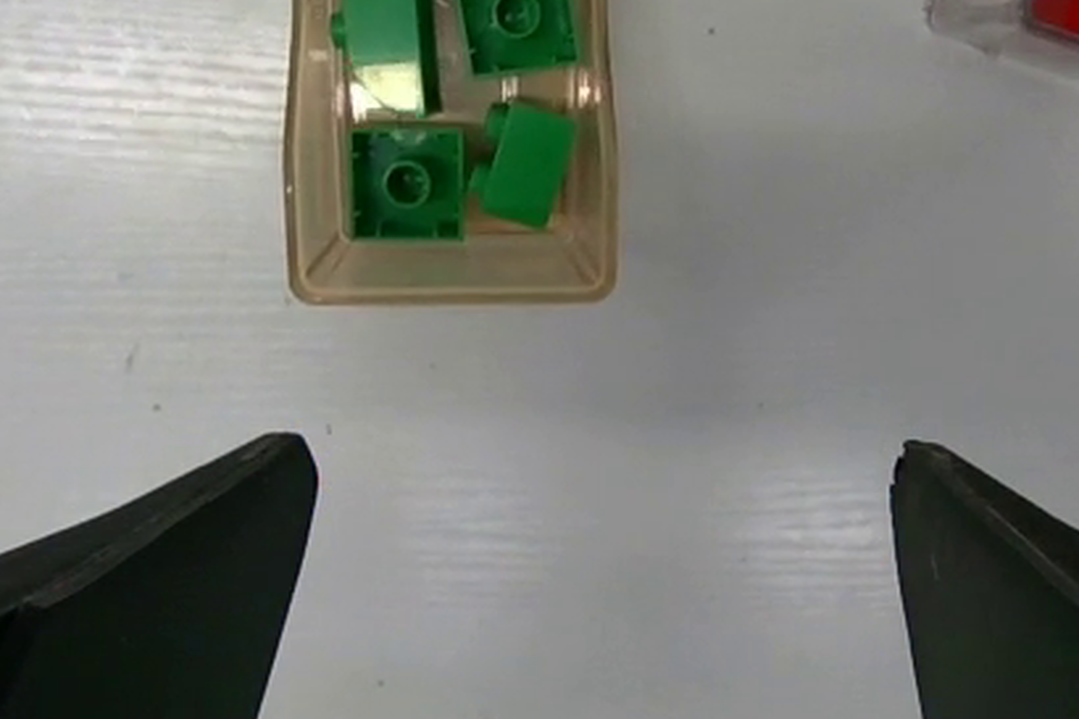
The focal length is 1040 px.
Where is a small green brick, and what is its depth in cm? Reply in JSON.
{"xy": [517, 188], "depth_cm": 28.3}
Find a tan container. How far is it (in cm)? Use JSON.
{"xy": [564, 262], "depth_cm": 28.3}
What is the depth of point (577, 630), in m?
0.357
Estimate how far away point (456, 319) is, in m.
0.323
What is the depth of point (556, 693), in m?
0.362
